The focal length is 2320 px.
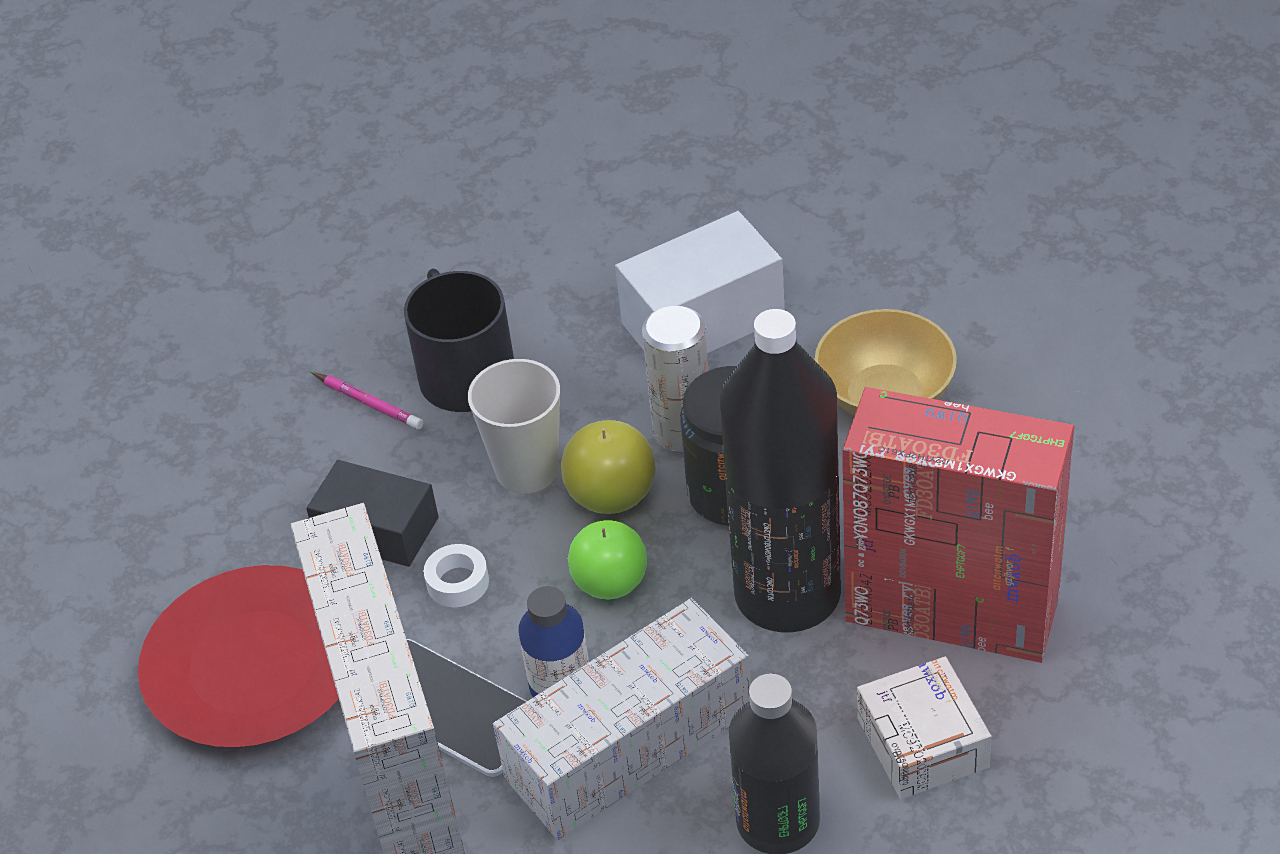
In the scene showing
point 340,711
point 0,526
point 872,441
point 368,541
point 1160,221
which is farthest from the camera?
point 1160,221

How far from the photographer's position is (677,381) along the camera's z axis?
1950 millimetres

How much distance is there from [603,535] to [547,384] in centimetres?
16.2

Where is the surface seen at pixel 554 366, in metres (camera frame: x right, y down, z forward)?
(-0.078, -0.055, 2.103)

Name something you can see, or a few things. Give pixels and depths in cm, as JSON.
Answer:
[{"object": "box", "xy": [923, 727], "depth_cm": 175.6}]

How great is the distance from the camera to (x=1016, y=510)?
1716mm

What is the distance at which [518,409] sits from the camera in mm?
2007

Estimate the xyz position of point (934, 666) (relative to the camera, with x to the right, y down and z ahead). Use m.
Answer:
(0.228, 0.185, 1.794)

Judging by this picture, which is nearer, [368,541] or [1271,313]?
[368,541]

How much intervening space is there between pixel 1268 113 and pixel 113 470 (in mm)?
1151

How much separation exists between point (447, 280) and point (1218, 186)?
0.737 meters

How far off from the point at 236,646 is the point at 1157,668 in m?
0.745

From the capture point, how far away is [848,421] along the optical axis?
2031mm

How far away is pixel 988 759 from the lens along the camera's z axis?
5.804 feet

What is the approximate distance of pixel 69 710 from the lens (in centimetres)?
188.3

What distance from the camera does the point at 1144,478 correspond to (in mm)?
1961

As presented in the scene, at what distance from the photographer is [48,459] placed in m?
2.074

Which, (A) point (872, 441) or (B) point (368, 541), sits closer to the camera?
(B) point (368, 541)
